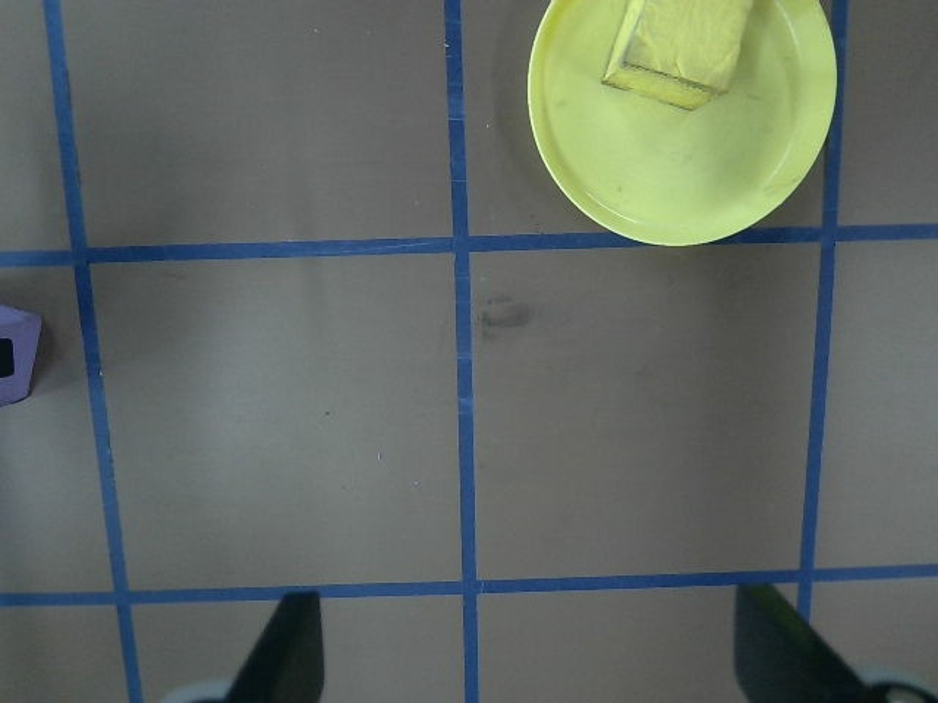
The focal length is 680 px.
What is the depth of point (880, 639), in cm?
49.2
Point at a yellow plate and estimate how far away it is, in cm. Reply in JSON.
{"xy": [663, 175], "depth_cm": 42.6}
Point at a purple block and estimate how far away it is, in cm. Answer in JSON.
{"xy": [21, 325], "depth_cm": 42.3}
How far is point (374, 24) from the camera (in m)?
0.410
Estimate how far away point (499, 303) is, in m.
0.442
